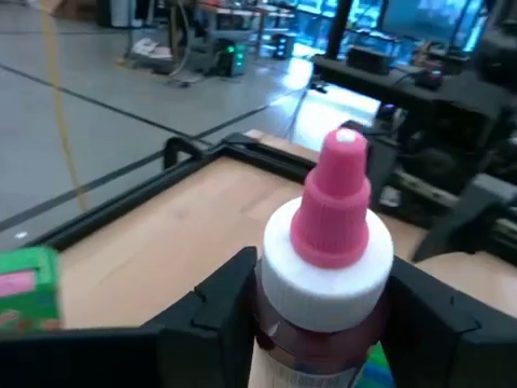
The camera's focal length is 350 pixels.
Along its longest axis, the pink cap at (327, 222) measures three centimetres.
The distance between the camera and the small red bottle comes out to seven centimetres.
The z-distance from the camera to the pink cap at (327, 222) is seven centimetres.
